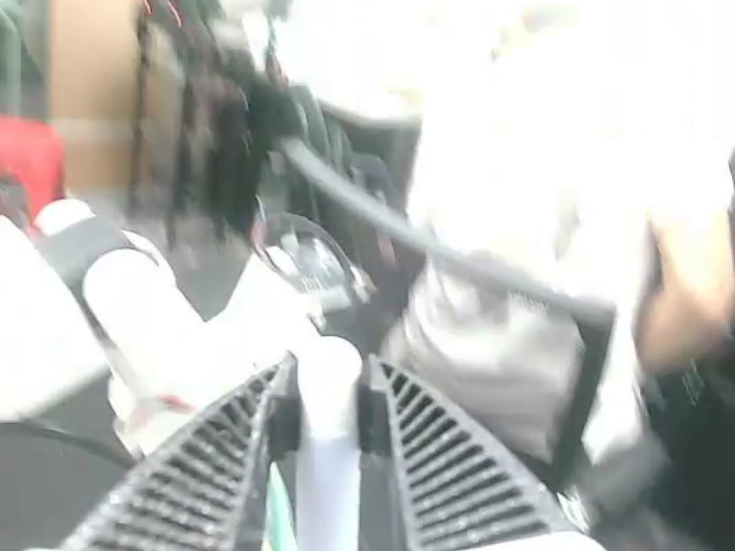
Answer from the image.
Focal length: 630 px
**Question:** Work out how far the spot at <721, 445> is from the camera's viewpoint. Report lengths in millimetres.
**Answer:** 1423

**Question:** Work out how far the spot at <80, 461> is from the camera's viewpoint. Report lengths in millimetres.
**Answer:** 495

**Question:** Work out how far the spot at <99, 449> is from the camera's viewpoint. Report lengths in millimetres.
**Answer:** 508

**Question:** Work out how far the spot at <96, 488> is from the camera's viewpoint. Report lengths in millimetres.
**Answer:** 477

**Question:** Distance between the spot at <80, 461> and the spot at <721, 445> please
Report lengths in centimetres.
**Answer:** 139.4

